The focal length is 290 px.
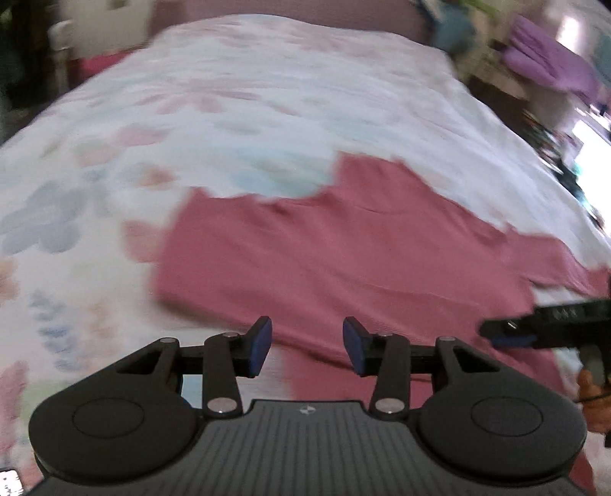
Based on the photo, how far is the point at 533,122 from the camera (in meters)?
1.272

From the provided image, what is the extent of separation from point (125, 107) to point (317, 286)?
2.097ft

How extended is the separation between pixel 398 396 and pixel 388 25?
6.737 feet

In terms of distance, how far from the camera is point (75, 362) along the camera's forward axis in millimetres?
187

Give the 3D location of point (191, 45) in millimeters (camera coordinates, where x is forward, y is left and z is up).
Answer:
(1012, 539, 994)

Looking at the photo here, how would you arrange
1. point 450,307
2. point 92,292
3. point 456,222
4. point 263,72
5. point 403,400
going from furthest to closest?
point 263,72
point 456,222
point 450,307
point 92,292
point 403,400

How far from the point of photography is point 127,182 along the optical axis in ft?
1.157

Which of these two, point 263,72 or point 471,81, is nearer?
point 263,72

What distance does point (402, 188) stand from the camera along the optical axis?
1.394 ft

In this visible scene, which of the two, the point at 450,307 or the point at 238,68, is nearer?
the point at 450,307

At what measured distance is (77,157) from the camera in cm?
37.3

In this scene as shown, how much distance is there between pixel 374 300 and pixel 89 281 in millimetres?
305

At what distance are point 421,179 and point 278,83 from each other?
0.540 m

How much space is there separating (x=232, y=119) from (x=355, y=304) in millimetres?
449

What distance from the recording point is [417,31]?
4.506 feet

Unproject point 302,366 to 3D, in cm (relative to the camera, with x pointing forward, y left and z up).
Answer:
(22.8, 0.3, -9.3)

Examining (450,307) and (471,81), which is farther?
(471,81)

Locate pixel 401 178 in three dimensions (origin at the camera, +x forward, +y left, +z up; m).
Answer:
(0.438, -0.156, 0.124)

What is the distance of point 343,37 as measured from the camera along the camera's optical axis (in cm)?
120.3

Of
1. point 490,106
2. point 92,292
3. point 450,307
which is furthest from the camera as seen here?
point 490,106

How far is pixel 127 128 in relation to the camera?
0.456 m

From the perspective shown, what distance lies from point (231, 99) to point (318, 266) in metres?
0.524

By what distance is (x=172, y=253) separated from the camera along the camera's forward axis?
0.882ft
